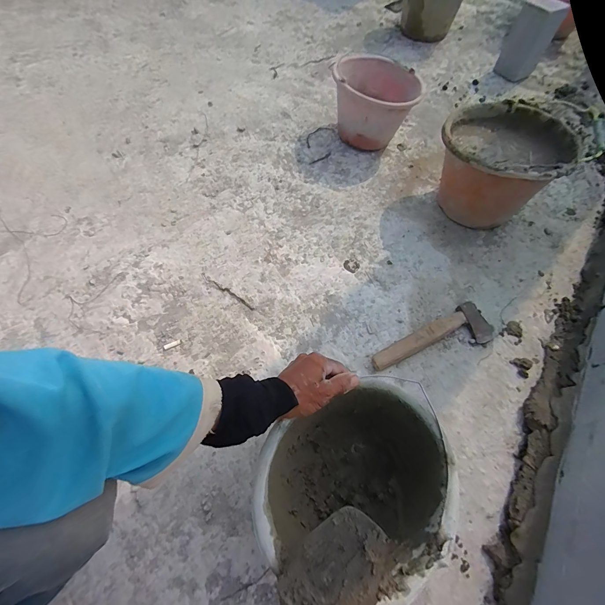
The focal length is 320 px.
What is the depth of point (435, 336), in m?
0.650
